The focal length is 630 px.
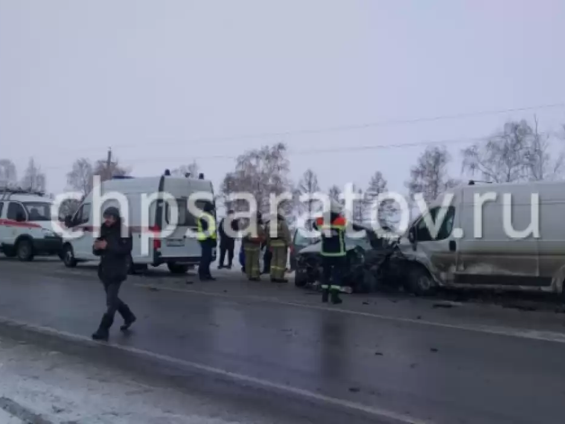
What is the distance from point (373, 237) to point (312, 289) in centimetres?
187

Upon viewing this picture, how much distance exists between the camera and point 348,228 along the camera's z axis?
47.9 ft

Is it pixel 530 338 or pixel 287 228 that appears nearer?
pixel 530 338

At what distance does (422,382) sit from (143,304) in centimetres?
662

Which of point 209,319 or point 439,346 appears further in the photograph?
point 209,319

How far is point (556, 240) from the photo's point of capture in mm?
11561

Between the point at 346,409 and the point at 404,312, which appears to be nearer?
the point at 346,409

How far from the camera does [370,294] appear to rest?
13.9m

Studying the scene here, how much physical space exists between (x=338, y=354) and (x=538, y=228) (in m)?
5.97

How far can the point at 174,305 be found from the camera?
11.6m

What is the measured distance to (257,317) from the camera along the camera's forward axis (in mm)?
10308

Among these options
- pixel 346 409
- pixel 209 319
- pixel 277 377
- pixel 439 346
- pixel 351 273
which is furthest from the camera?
pixel 351 273

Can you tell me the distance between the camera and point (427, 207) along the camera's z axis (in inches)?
532

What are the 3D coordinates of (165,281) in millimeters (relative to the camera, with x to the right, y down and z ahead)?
(-2938, 1732, 15964)

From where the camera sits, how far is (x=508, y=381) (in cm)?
634

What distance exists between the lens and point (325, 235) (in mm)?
12087

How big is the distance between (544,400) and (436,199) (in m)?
8.03

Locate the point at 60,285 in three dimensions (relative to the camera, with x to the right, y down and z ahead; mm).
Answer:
(-5041, 1681, 14539)

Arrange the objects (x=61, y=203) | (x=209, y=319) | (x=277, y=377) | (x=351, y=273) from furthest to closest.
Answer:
(x=61, y=203)
(x=351, y=273)
(x=209, y=319)
(x=277, y=377)

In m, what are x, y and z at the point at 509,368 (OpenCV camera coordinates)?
(2.47, 1.71, 6.87)

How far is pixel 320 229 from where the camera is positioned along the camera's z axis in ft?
40.7

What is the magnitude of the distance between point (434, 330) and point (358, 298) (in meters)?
3.98

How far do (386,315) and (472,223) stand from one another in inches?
126
